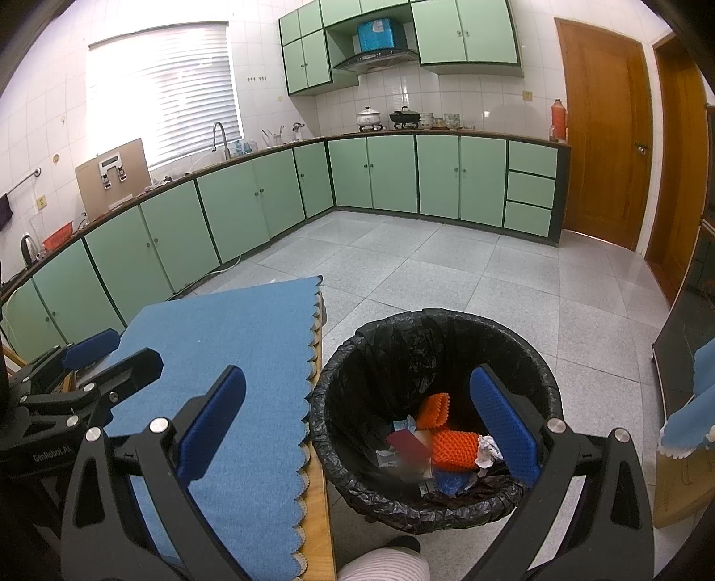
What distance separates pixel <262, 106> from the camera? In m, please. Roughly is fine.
Looking through the camera, pixel <262, 106> is about 2.12 m away.
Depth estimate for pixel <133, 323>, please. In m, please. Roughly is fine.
In camera coordinates, pixel <133, 323> has a depth of 0.56 m.
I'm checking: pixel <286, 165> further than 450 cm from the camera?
No
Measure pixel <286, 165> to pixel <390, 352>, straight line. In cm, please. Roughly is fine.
From pixel <286, 165> to pixel <390, 352> it is 207 cm.
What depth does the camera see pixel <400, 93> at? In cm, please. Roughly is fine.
Along the camera's viewing axis, pixel <400, 93> is 209 cm out.
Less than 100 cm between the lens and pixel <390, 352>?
Yes
